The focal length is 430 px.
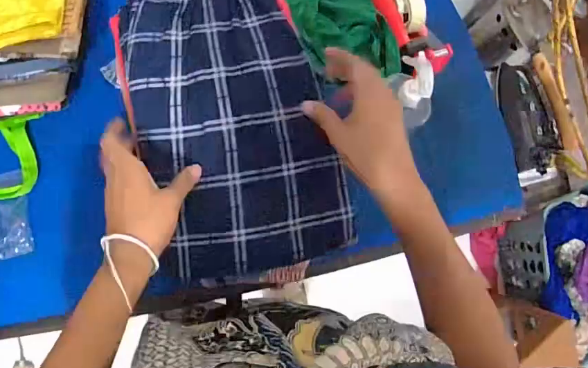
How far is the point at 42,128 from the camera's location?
1.734ft

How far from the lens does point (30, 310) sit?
495mm

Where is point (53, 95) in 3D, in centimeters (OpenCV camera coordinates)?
(-30.7, -12.6, 48.7)

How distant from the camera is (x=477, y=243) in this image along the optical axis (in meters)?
1.381

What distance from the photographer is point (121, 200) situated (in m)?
0.325

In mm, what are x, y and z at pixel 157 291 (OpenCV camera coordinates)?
(-218, 175, 653)

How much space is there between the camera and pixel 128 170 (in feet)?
1.094

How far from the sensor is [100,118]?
1.817 feet

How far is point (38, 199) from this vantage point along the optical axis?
0.512 m

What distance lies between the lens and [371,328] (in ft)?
1.020

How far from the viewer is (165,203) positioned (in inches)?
13.17
